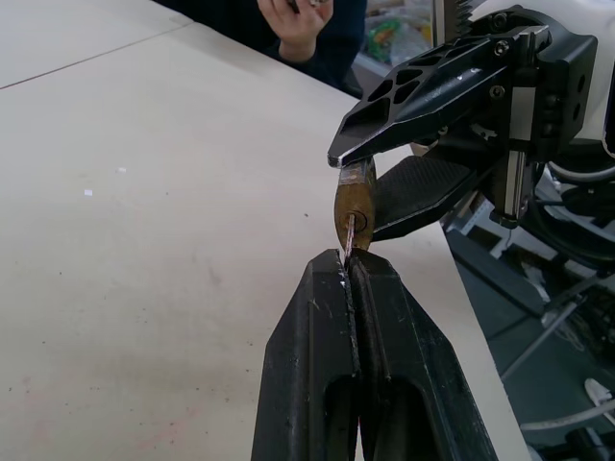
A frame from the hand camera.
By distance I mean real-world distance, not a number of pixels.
distance between the point at x=470, y=137 and the point at x=507, y=54:
3.5 centimeters
excess range of the point at x=103, y=295 relative to the point at x=420, y=181:
3.7 centimeters
estimated depth of the point at x=507, y=54:
12.3 centimeters
the point at x=119, y=283 depth:
18.0 centimeters
nearest to cam (the point at x=507, y=75|the point at x=189, y=356):
The point at x=507, y=75
the point at x=470, y=137 camera depth:
15.1 centimeters
real distance the point at x=189, y=356 to the point at x=507, y=75:
16.6 centimeters
